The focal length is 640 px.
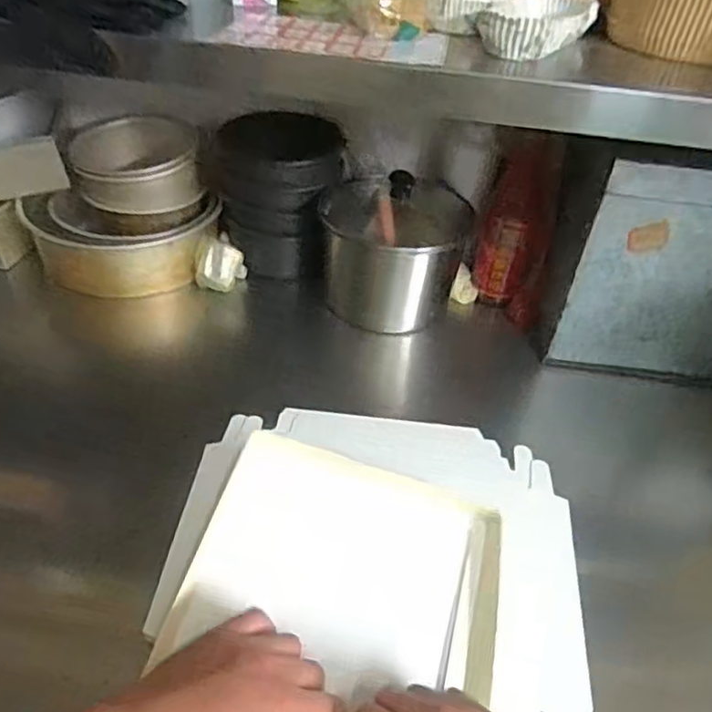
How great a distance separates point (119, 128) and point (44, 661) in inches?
56.93

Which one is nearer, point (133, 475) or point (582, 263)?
point (582, 263)

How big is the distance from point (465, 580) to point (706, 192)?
17.37 inches

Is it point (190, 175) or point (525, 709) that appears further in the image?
point (190, 175)

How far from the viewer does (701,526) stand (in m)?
0.78

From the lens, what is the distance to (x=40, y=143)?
0.84 meters

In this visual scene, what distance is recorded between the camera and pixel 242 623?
1.377ft

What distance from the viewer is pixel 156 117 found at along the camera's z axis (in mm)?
905

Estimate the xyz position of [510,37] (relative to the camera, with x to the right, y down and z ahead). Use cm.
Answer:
(13.1, -26.6, 59.6)

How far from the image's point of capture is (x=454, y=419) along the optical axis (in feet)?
2.95

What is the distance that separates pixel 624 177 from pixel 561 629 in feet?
1.42

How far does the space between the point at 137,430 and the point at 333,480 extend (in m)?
0.96

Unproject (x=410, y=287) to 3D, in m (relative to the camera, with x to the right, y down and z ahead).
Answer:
(0.068, -0.080, 0.828)

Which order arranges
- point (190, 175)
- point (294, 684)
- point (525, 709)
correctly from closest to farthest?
point (294, 684)
point (525, 709)
point (190, 175)

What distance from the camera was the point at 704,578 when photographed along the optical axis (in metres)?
0.75

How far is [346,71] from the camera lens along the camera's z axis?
2.741 ft

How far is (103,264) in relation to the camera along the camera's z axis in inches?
33.37

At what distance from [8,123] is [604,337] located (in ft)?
2.49

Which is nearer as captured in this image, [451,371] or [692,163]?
[692,163]

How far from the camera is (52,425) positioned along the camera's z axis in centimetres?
139.5

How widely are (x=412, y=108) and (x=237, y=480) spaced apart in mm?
564

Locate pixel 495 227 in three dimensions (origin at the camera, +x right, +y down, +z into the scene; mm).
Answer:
(172, -153, 833)

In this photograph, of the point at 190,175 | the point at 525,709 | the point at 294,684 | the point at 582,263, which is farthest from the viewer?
the point at 190,175
